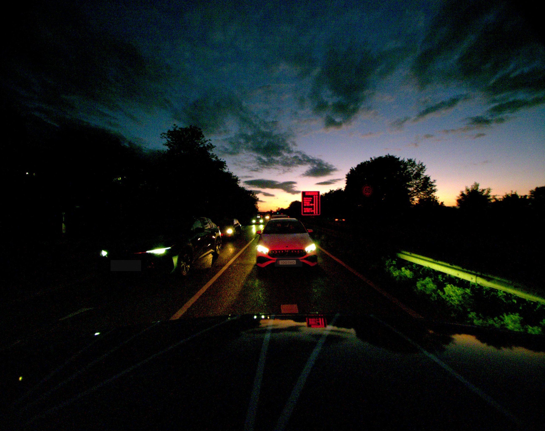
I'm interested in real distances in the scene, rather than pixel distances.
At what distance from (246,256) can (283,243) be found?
2974 millimetres

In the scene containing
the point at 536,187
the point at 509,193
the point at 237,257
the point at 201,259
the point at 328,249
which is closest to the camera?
the point at 201,259

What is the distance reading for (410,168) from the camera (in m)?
29.6

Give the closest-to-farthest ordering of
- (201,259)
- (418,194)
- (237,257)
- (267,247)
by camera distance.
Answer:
(267,247), (201,259), (237,257), (418,194)

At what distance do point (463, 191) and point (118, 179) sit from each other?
59.8 m

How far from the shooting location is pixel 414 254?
4.82 m

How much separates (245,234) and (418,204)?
87.3 feet

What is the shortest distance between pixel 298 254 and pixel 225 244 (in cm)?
770

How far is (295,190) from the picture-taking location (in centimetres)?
2627

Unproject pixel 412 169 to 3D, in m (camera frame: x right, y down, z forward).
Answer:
(21.78, -7.47, 30.08)

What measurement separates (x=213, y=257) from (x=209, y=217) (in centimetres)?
3086

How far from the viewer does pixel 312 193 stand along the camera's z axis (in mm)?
26208

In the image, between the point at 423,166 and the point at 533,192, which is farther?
the point at 533,192

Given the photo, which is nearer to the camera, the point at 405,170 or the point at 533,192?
the point at 405,170

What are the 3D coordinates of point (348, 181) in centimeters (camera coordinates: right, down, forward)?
(1544, -747, 3923)

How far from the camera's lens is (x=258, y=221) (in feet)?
122

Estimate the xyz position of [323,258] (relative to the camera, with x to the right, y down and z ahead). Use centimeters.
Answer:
(191, 156, 730)

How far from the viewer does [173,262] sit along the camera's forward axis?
4.55 metres

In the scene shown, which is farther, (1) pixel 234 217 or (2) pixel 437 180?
(1) pixel 234 217

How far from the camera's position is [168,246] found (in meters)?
4.72

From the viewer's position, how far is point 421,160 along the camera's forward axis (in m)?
28.7

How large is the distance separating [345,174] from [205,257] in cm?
3929

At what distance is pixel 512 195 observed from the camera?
1925 inches
